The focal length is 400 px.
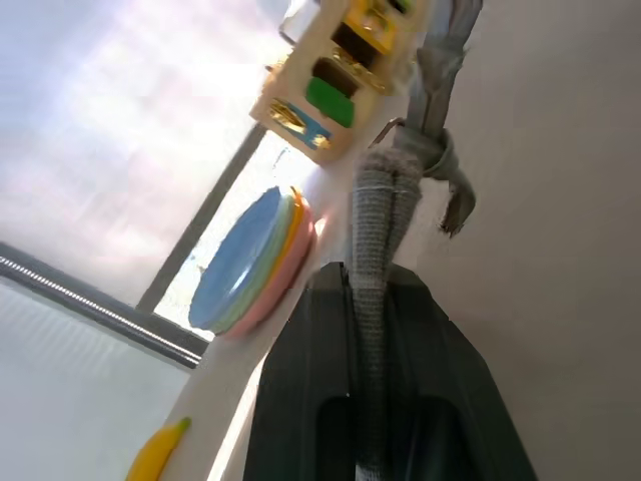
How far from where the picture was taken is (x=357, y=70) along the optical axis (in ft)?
1.740

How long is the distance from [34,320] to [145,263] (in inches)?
8.46

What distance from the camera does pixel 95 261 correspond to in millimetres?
758

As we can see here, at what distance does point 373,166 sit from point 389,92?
0.482 m

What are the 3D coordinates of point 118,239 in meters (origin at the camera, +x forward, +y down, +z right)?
(0.773, -0.007, -0.396)

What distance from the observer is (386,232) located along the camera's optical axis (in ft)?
0.243

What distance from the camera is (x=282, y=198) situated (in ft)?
1.426

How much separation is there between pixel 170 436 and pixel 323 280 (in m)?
0.468

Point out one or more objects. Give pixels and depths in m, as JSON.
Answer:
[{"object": "grey fabric", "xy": [381, 230], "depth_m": 0.074}]

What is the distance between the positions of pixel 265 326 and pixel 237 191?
1.665ft

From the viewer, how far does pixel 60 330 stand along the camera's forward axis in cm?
73.4

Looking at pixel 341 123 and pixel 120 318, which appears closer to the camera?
pixel 341 123

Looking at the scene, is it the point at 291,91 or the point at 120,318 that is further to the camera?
the point at 120,318

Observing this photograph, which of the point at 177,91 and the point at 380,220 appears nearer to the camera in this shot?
the point at 380,220

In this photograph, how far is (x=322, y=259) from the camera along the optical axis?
378 mm

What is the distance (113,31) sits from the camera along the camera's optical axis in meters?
0.774

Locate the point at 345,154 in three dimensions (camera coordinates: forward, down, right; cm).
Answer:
(53.0, -11.9, 3.3)

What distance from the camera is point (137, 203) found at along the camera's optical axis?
2.574 feet
